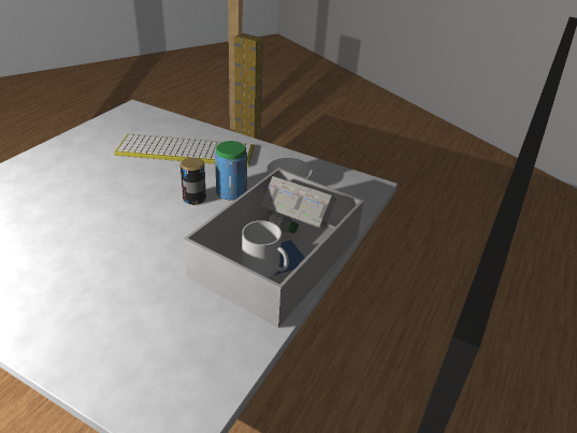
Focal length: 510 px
At what distance from the camera does the mug at pixel [265, 254] appear in meters? Leave out the unit.
1.16
Next: the point at [289, 276] or the bottle at pixel [282, 221], which is closer to the camera?
point at [289, 276]
Looking at this photo, what's the depth of the jar at pixel [231, 170] in meters? Leave out the unit.
1.39
